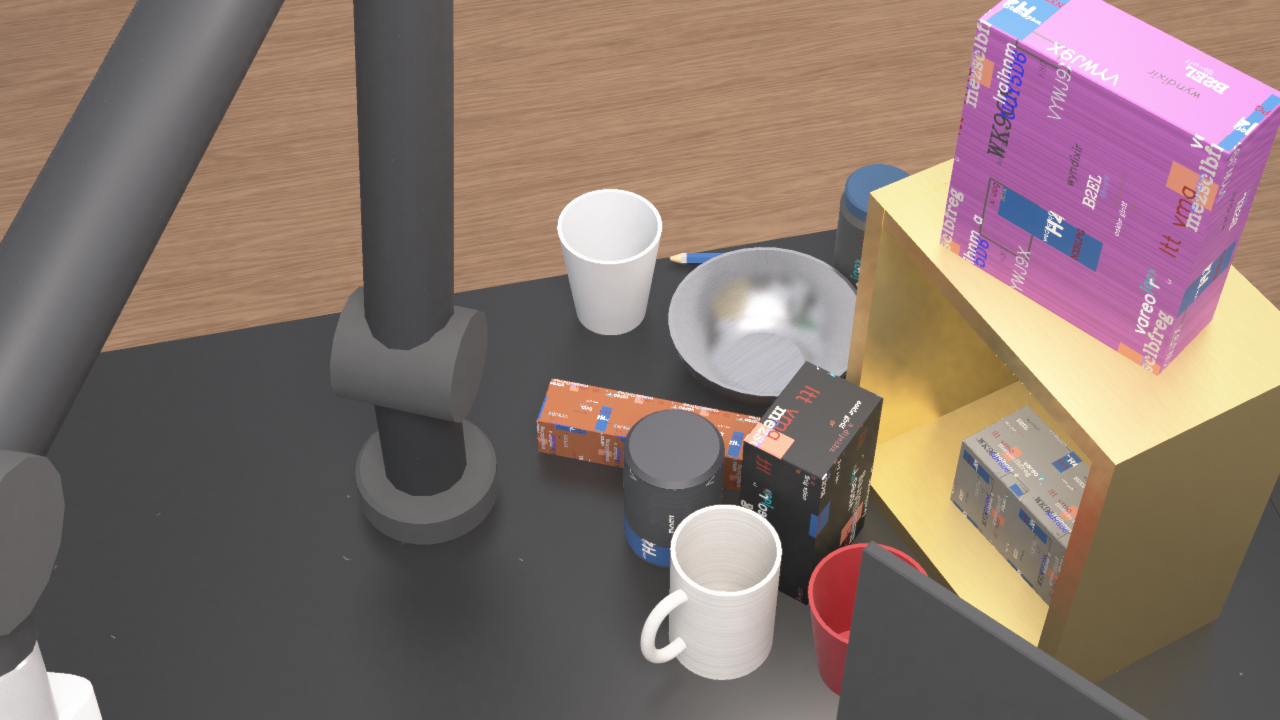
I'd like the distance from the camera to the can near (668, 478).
4.5 feet
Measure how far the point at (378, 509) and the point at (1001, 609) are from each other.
1.5 feet
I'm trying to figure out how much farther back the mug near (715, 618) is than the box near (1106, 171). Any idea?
0.7 feet
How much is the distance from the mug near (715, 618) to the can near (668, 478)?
0.4 feet
